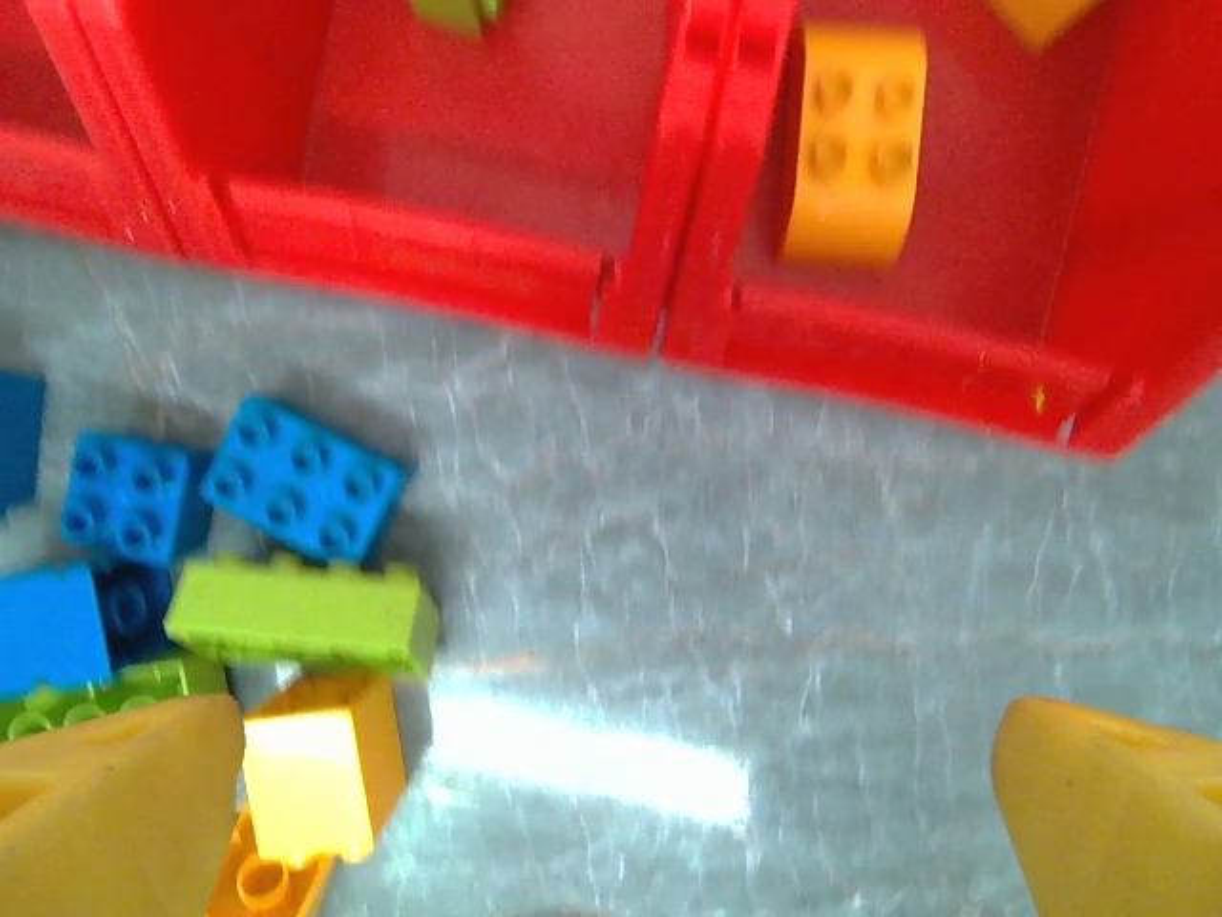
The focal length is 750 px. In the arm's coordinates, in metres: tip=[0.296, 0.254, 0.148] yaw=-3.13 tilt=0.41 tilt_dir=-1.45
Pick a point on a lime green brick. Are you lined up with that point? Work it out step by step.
Lime green brick: at (239, 612)
Where the gripper would land: (643, 550)
Gap right in the image ≈ -0.104 m
Gap up in the image ≈ -0.010 m
Image right, in the arm's axes = (cos(yaw), sin(yaw)) = (cos(-3.13), sin(-3.13)) = (-1.000, -0.012)
Image up, in the arm's axes = (-sin(yaw), cos(yaw)) = (0.012, -1.000)
Move = gap right × image right + gap up × image up = -0.104 × (-1.000, -0.012) + (-0.010) × (0.012, -1.000) = (0.104, 0.011) m
New position = tip + move = (0.296, 0.254) + (0.104, 0.011) = (0.400, 0.265) m
Length of the move = √(0.104² + 0.011²) = 0.105 m
Lined up (within 0.02 m)? 0.105 ≥ 0.02, so no
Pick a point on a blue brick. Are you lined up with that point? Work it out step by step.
Blue brick: at (291, 476)
Where the gripper would land: (643, 550)
Gap right in the image ≈ -0.096 m
Gap up in the image ≈ 0.024 m
Image right, in the arm's axes = (cos(yaw), sin(yaw)) = (cos(-3.13), sin(-3.13)) = (-1.000, -0.012)
Image up, in the arm's axes = (-sin(yaw), cos(yaw)) = (0.012, -1.000)
Move = gap right × image right + gap up × image up = -0.096 × (-1.000, -0.012) + 0.024 × (0.012, -1.000) = (0.096, -0.023) m
New position = tip + move = (0.296, 0.254) + (0.096, -0.023) = (0.392, 0.231) m
Length of the move = √(0.096² + (-0.023)²) = 0.099 m
Lined up (within 0.02 m)? 0.099 ≥ 0.02, so no
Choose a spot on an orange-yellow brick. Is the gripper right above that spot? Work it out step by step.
Orange-yellow brick: at (863, 75)
Where the gripper would land: (643, 550)
Gap right in the image ≈ 0.057 m
Gap up in the image ≈ 0.126 m
Image right, in the arm's axes = (cos(yaw), sin(yaw)) = (cos(-3.13), sin(-3.13)) = (-1.000, -0.012)
Image up, in the arm's axes = (-sin(yaw), cos(yaw)) = (0.012, -1.000)
Move = gap right × image right + gap up × image up = 0.057 × (-1.000, -0.012) + 0.126 × (0.012, -1.000) = (-0.055, -0.127) m
New position = tip + move = (0.296, 0.254) + (-0.055, -0.127) = (0.241, 0.127) m
Length of the move = √((-0.055)² + (-0.127)²) = 0.138 m
Lined up (within 0.02 m)? 0.138 ≥ 0.02, so no
